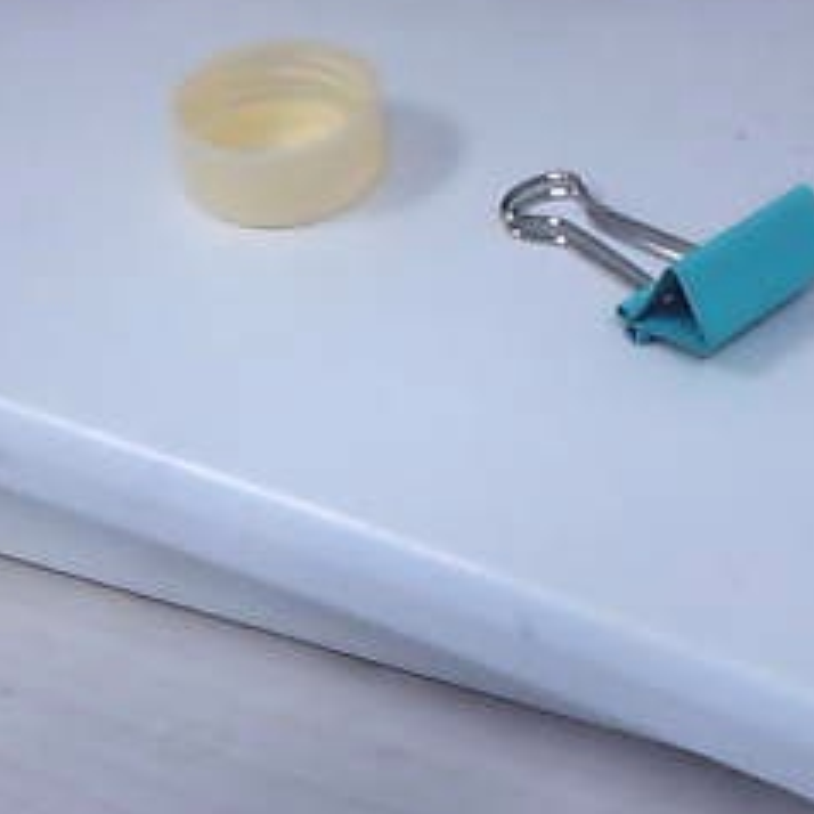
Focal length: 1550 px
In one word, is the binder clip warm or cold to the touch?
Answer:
I can't tell, because a photo doesn't show temperature.
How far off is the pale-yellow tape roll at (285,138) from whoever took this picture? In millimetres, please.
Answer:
From the lens, the pale-yellow tape roll at (285,138) is about 243 mm away.
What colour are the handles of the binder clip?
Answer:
Shiny silver
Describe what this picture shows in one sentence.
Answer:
A pale-yellow round cap-like object and a teal binder clip with metal handles rest on a smooth white surface with a rounded edge.
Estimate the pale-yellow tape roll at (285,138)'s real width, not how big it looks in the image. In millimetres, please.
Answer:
The width across the pale-yellow tape roll at (285,138) works out to 32 mm.
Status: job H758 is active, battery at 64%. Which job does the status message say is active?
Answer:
The active job is H758.
